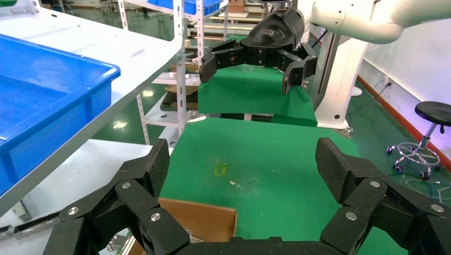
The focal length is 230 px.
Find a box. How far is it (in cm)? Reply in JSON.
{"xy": [210, 220], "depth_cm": 51.1}
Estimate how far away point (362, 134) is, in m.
2.377
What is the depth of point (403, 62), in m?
2.603
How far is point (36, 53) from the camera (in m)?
0.364
